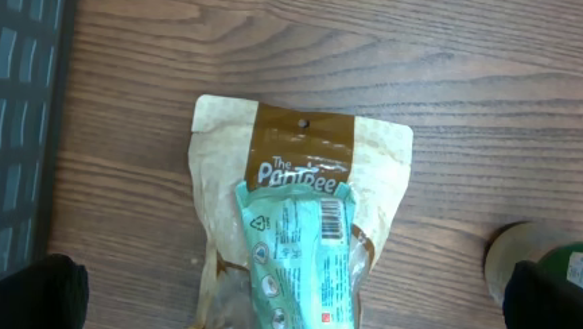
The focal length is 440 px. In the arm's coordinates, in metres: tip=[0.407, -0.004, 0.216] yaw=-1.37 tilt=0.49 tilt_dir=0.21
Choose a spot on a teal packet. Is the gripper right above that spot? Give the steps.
Teal packet: pixel (296, 219)
Where the gripper would land: (290, 190)
Gap right in the picture ≈ 0.004 m
Gap up in the picture ≈ -0.016 m
Picture right, in the arm's axes = (cos(yaw), sin(yaw)) = (cos(-1.37), sin(-1.37)) = (0.199, -0.980)
Picture up, in the arm's axes = (-sin(yaw), cos(yaw)) = (0.980, 0.199)
Move = gap right × picture right + gap up × picture up = 0.004 × (0.199, -0.980) + (-0.016) × (0.980, 0.199) = (-0.015, -0.007) m
Goal = tip + move = (0.407, -0.004) + (-0.015, -0.007) = (0.392, -0.011) m
Length of the move = √((-0.015)² + (-0.007)²) = 0.017 m
Lined up (within 0.02 m)? 0.017 < 0.02, so yes
